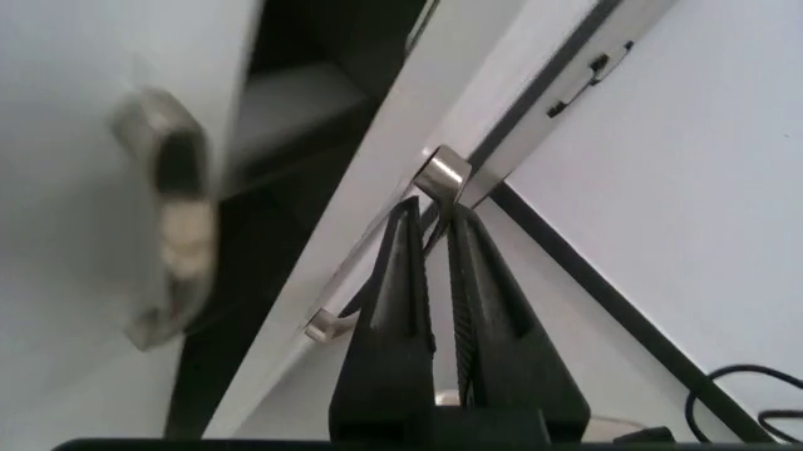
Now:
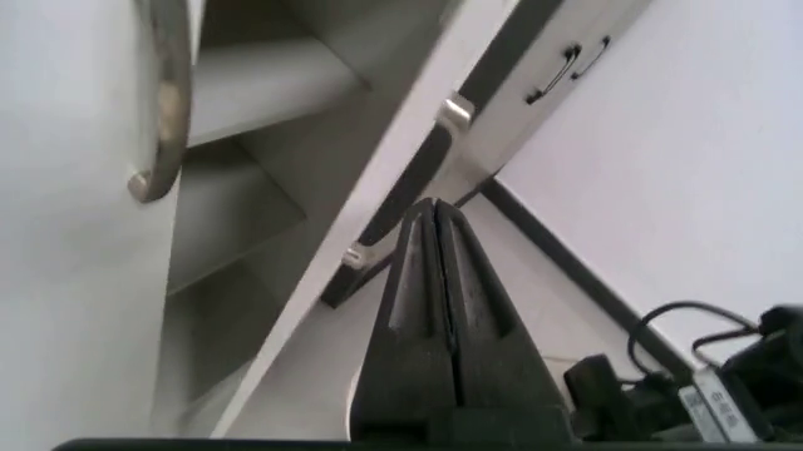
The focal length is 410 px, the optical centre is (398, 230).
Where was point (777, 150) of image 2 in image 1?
out of view
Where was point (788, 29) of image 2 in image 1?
out of view
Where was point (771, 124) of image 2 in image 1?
out of view
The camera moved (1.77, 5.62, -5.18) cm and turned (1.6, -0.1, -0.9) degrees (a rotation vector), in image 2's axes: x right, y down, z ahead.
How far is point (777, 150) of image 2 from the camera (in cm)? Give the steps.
Same point in image 1: out of view, so can't triangulate
Estimated depth ≈ 84.9 cm
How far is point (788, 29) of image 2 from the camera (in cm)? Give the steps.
Same point in image 1: out of view, so can't triangulate
Estimated depth ≈ 74.4 cm
